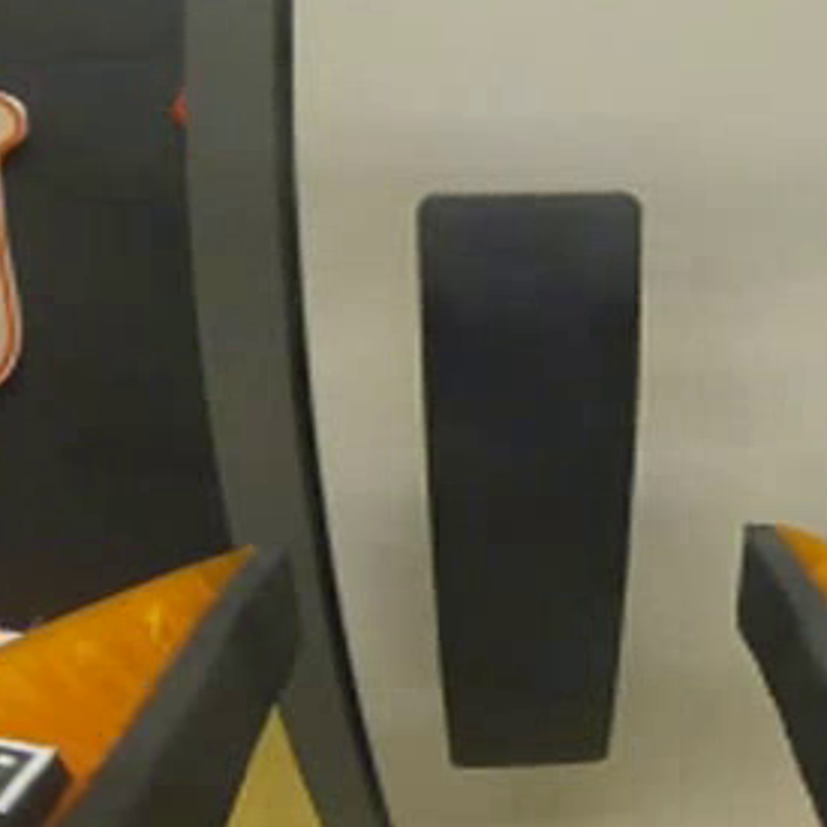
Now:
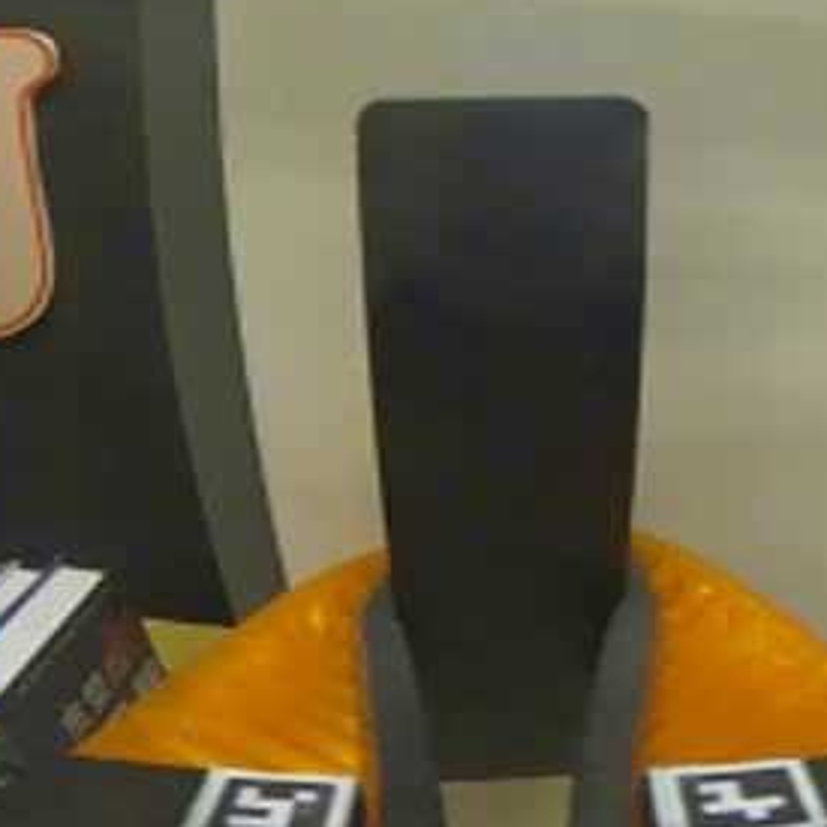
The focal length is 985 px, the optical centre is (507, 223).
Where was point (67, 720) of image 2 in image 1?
hidden
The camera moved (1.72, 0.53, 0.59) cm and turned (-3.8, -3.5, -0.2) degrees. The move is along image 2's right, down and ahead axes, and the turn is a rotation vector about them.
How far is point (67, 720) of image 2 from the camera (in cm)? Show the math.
In image 1: hidden, so can't triangulate
Depth ≈ 37.0 cm
